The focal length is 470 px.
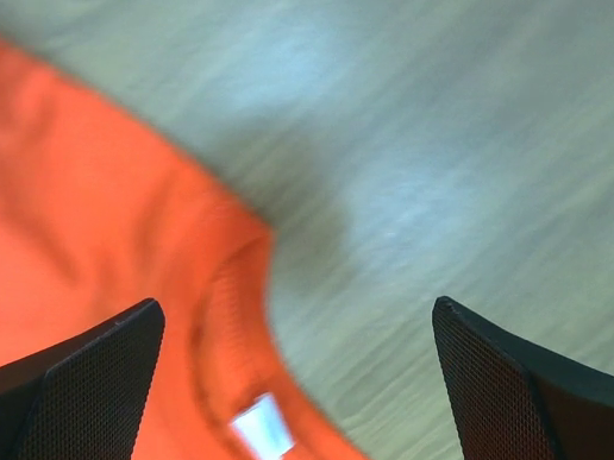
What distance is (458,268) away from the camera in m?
0.222

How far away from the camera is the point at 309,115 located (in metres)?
0.202

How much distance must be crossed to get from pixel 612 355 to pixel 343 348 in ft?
0.476

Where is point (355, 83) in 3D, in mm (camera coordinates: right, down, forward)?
(20, -62, 201)

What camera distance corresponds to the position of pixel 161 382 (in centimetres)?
22.0

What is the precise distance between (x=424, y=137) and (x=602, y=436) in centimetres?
16.4

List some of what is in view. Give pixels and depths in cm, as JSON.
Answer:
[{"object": "collar", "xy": [227, 316], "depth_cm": 21.7}, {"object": "tag", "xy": [261, 429], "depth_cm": 20.2}]

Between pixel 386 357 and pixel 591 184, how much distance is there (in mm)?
129

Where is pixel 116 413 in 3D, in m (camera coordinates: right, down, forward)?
(-0.047, 0.045, 0.113)

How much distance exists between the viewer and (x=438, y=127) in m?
0.208

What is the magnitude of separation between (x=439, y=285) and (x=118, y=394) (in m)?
0.156

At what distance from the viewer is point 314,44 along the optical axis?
196 mm

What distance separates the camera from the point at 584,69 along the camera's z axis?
0.208m

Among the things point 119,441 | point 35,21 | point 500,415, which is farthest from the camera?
point 35,21

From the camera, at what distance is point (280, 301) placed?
0.715ft

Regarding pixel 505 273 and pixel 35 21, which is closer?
pixel 35 21

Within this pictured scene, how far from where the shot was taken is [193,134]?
7.85 inches

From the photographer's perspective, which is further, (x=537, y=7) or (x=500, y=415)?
(x=537, y=7)
